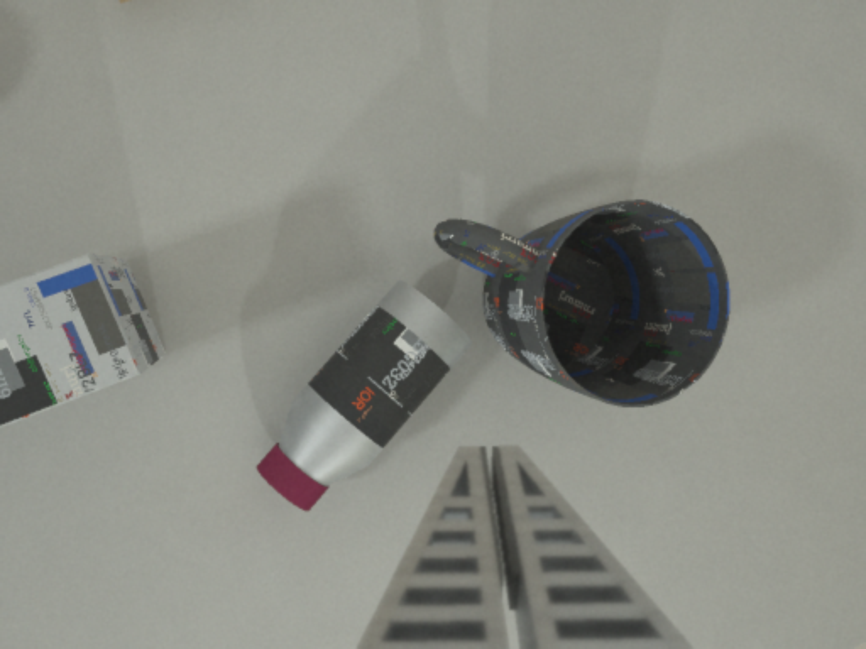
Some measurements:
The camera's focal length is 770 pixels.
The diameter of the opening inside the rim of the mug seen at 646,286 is 8 centimetres.
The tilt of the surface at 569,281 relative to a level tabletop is 0°.
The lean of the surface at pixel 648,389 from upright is 1°.
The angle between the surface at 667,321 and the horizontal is 87°.
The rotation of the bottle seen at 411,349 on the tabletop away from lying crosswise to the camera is 48°.
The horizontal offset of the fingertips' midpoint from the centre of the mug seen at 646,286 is 11 centimetres.
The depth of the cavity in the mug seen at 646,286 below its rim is 9 centimetres.
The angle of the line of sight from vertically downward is 13°.
